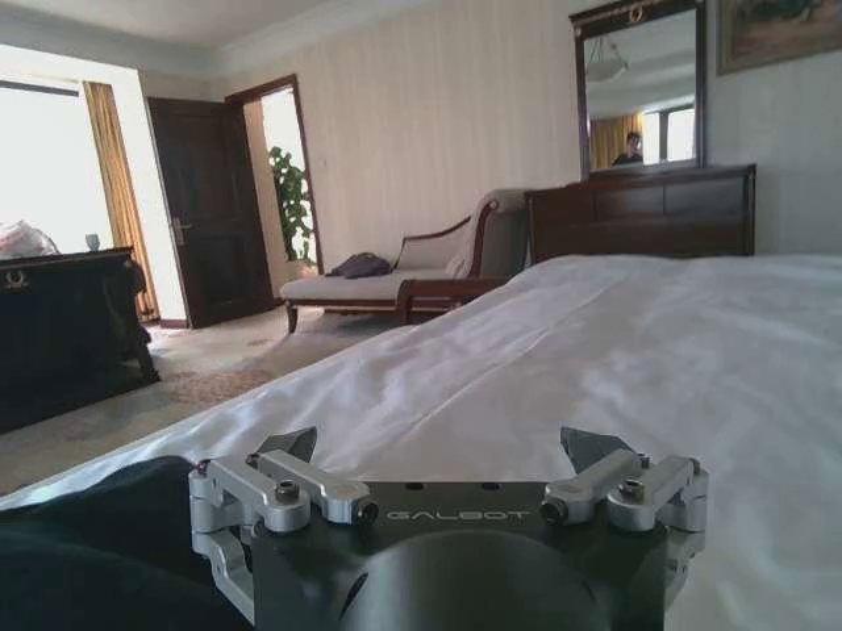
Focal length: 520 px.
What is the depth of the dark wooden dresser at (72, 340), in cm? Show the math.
True span ~ 79.4 cm
Endpoints: (64, 255), (79, 405)
Span in pixels = sqrt((79 - 64)**2 + (405 - 255)**2) = 151 px
Distance from the camera = focal length * true span / span in pixels = 520 * 79.4 / 151 = 273.4 cm
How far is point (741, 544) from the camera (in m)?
0.31
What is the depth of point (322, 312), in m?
4.50
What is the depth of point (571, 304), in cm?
89.3
